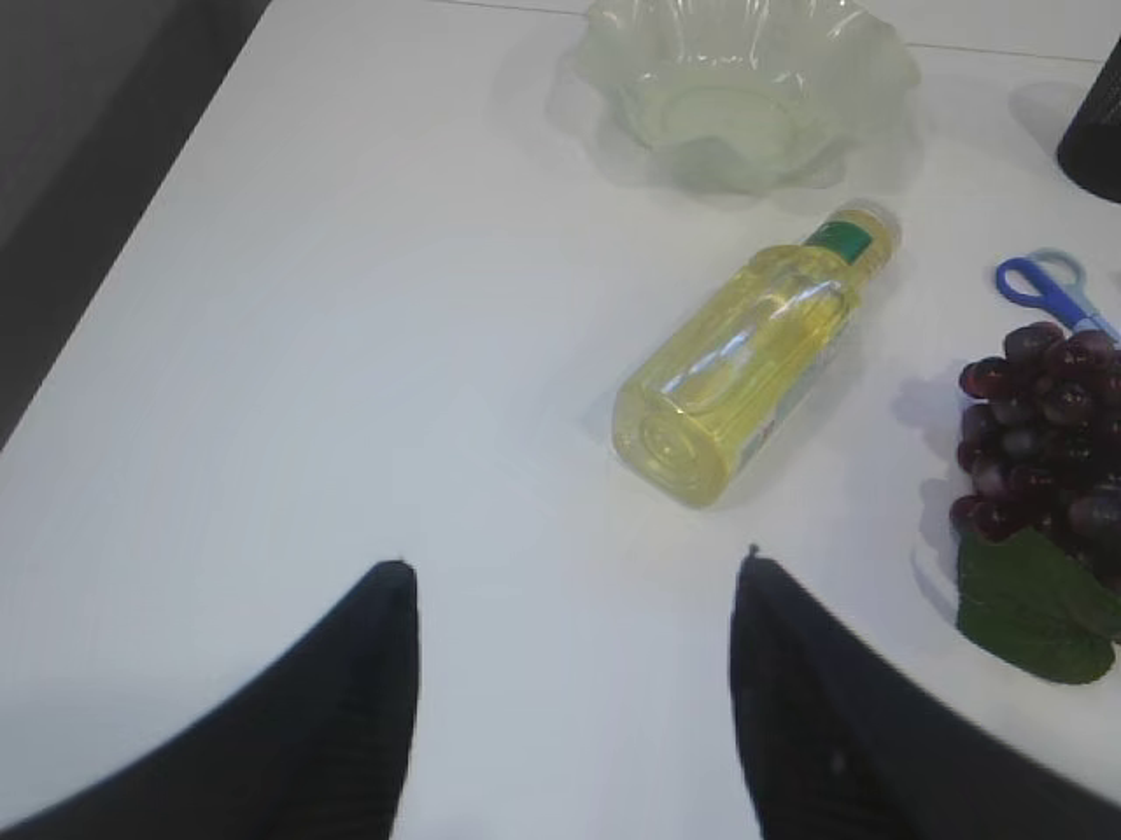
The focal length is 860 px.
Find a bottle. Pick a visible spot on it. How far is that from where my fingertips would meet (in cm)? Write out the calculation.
Where the fingertips would meet: at (576, 618), depth: about 12.0 cm
Bottle: at (697, 410), depth: about 37.0 cm
Ahead = object depth - fingertip depth = 37.0 - 12.0 = 25.0 cm
Right of the fingertips: about 5.7 cm
Down from the fingertips: about -2.3 cm
Total distance = sqrt(ahead^2 + right^2 + down^2) = sqrt(25.0^2 + 5.7^2 + (-2.3)^2) = 25.7 cm
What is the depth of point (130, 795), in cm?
6.7
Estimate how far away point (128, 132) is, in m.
0.74
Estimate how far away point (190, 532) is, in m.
0.38
